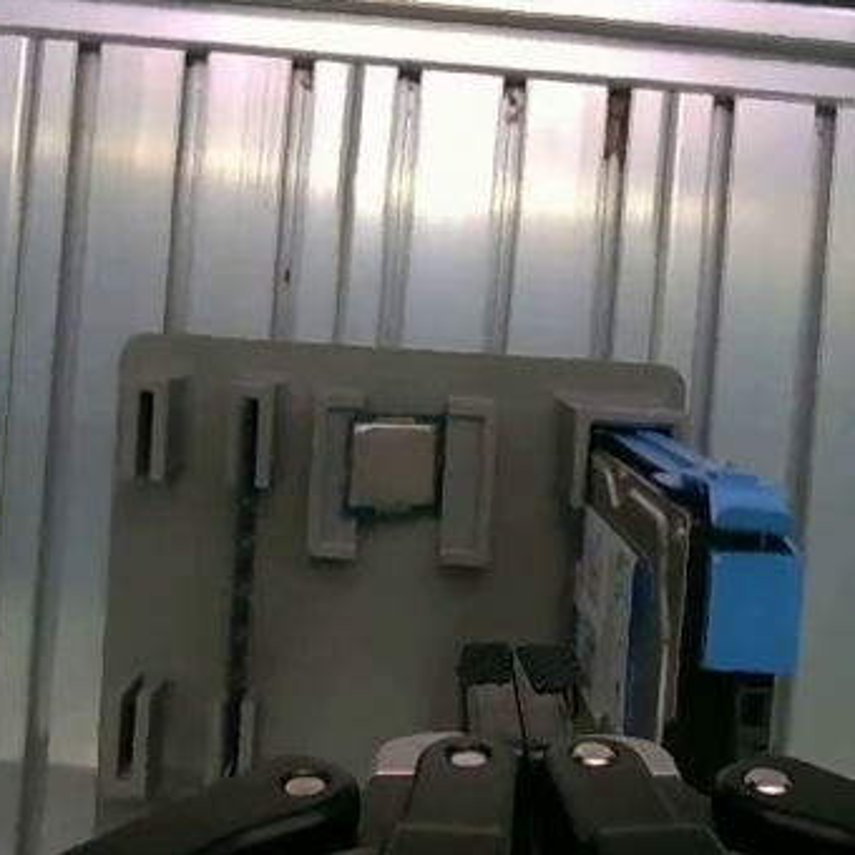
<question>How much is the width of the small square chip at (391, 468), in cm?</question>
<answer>Maybe 3.1 cm.</answer>
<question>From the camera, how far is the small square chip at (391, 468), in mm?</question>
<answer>About 357 mm from the camera.</answer>
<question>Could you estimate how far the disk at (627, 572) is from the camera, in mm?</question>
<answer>272 mm, roughly.</answer>
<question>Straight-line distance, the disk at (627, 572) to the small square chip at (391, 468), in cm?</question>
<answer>approx 11.0 cm</answer>
